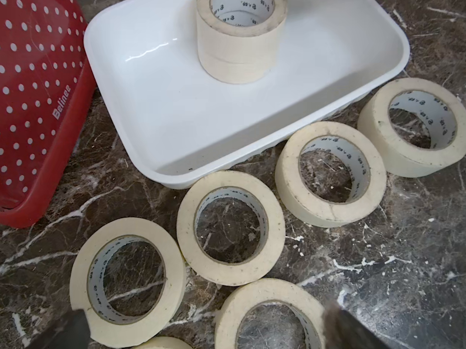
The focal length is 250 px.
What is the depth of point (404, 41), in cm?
29.3
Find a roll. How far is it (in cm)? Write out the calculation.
Pixel: (416, 96)
Endpoints: (379, 152), (457, 98)
Apparent span = sqrt((457 - 379)^2 + (152 - 98)^2) = 95 px
Actual span: about 12.1 cm
Distance = focal length * actual span / apparent span = 250 * 12.1 / 95 = 31.8 cm
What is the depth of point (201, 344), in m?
0.265
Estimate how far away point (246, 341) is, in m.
0.265
